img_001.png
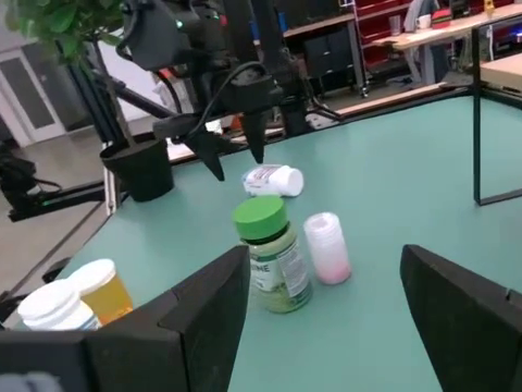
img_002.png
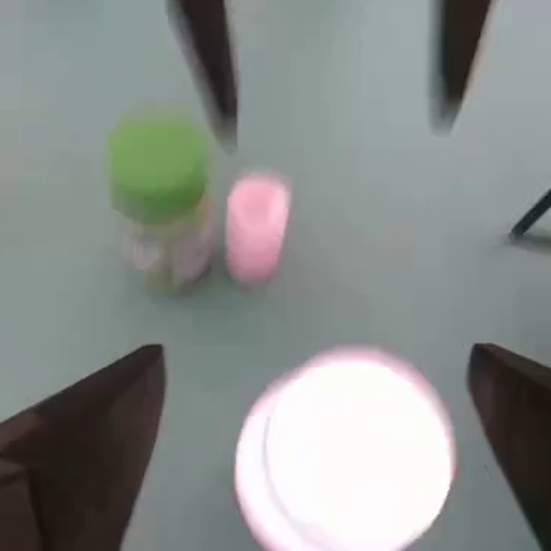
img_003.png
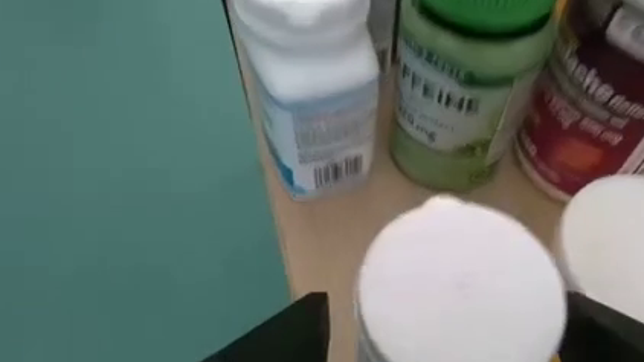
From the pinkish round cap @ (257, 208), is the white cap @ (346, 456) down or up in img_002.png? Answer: down
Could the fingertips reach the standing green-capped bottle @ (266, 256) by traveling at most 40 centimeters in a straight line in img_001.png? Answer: Yes.
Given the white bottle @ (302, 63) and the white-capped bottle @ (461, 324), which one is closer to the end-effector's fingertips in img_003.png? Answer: white-capped bottle
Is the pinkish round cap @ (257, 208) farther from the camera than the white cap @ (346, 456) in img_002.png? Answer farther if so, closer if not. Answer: farther
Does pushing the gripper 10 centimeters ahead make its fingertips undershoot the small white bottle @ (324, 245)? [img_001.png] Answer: Yes.
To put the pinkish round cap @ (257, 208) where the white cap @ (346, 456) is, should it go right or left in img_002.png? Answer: right
